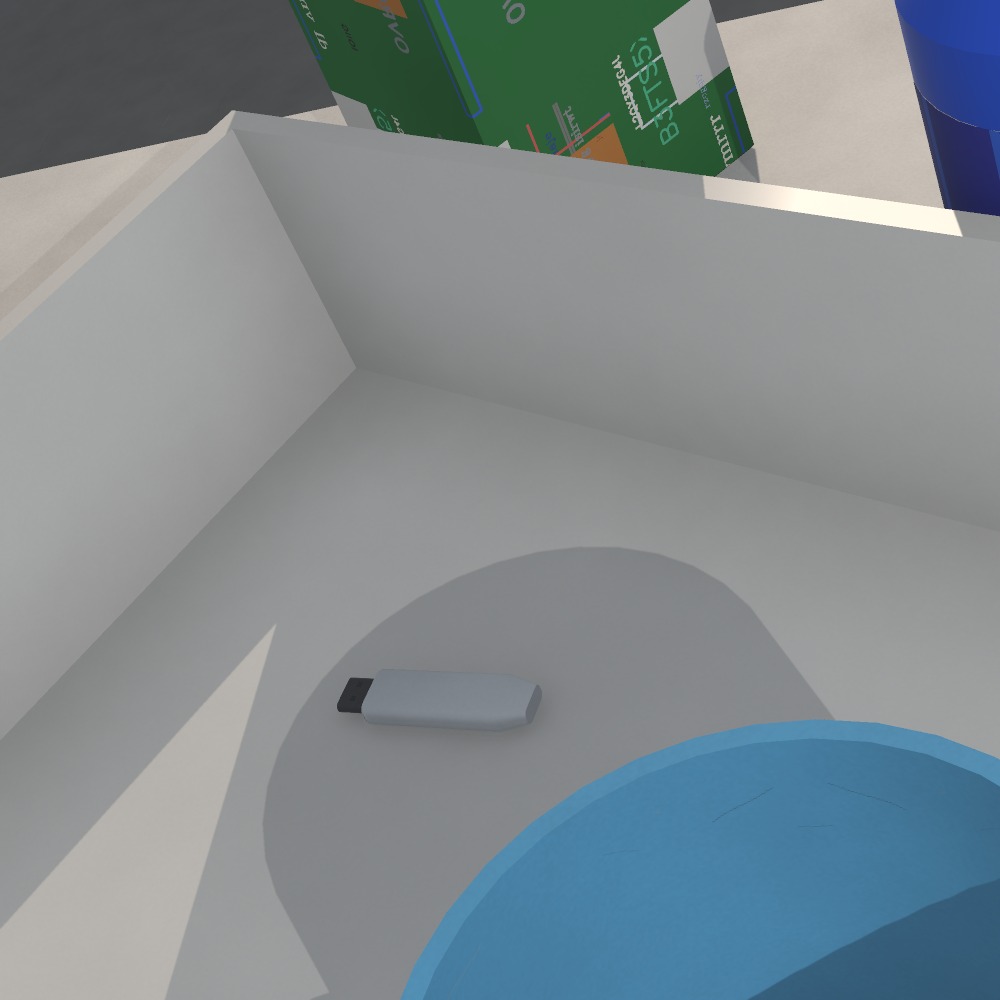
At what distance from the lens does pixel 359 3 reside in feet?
1.450

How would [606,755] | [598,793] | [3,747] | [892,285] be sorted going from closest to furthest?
[598,793], [892,285], [606,755], [3,747]

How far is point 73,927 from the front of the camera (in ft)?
1.222

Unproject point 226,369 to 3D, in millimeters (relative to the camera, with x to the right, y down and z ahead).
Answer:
(-63, -30, 445)

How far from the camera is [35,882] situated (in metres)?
0.385

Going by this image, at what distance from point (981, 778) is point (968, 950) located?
4.4 cm

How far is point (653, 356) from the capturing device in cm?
39.2

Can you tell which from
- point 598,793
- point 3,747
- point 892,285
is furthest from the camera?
point 3,747

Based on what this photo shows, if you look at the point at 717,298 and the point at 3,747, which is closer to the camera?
the point at 717,298

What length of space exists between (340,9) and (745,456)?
0.489ft

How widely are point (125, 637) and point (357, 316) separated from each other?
0.093 metres

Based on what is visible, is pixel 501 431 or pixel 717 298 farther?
pixel 501 431

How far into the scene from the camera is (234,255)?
1.441ft

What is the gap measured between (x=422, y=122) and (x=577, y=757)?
173 mm

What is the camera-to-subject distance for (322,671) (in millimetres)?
400

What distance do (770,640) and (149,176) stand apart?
30.9cm

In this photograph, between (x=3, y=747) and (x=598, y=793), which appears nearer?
(x=598, y=793)

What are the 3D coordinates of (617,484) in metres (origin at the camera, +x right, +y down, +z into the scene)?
(0.025, -0.003, 0.410)

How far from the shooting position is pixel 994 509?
1.177 ft

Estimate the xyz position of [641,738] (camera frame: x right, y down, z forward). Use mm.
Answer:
(26, 44, 357)

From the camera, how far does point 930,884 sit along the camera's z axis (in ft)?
0.823

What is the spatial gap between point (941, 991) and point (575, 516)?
15.9 cm

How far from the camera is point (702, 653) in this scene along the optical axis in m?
0.367
